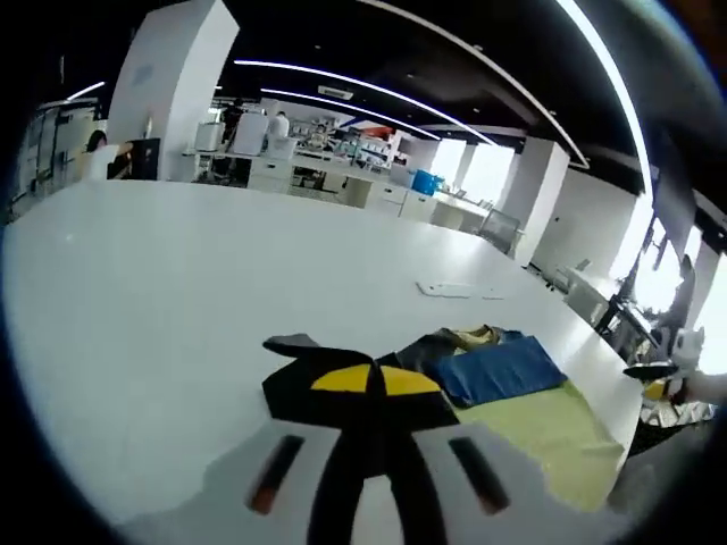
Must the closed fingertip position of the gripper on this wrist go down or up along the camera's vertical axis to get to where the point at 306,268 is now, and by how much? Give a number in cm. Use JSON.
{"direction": "up", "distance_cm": 4.7}

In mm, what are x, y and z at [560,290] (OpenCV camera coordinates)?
(2422, 305, 2393)

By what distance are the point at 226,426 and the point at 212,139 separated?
2.401 metres

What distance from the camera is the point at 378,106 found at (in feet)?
17.218

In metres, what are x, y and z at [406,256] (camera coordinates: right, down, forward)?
(0.092, -0.030, 0.669)

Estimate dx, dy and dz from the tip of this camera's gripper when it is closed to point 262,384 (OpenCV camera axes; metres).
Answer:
(-0.114, 0.074, 0.087)

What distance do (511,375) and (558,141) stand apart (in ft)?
15.856

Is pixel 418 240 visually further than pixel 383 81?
No

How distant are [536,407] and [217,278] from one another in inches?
22.06

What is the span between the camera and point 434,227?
1.111m

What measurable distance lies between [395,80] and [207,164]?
366.5 cm

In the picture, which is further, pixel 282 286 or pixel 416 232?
pixel 416 232

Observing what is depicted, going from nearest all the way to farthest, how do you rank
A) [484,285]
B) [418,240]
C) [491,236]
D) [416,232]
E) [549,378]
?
[549,378] → [484,285] → [418,240] → [416,232] → [491,236]

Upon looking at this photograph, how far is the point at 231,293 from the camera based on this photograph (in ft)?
1.059

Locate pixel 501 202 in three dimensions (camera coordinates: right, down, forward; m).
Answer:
(2.705, -1.349, 4.420)

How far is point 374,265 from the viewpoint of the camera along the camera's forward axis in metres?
0.557

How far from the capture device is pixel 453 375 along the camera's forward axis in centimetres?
29.7

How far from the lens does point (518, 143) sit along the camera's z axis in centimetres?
417.0

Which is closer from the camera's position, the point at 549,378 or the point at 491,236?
the point at 549,378

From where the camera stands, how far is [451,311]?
0.466 metres

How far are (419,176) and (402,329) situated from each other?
2.573 meters

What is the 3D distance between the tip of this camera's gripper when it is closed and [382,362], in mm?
182

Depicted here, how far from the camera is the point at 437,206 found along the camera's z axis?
2967 millimetres

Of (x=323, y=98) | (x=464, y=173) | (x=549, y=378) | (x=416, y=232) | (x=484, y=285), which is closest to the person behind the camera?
(x=549, y=378)

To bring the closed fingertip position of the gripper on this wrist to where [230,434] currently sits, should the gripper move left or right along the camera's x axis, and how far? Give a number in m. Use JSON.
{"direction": "left", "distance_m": 0.130}

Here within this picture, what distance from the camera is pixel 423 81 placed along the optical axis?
330.1cm

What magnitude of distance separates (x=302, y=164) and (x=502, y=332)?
223.5 centimetres
